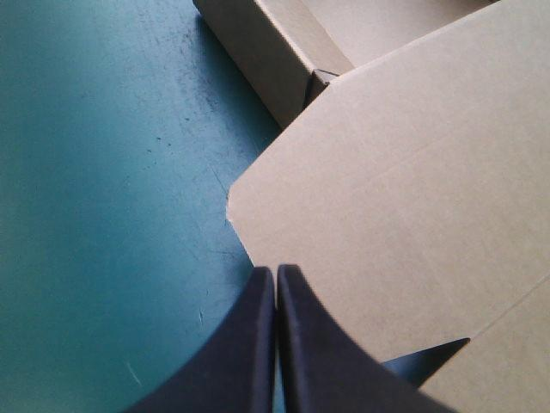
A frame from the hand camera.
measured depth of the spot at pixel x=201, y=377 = 68 millimeters
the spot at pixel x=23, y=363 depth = 279 millimeters
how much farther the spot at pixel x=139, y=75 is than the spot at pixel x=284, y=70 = 75 millimeters
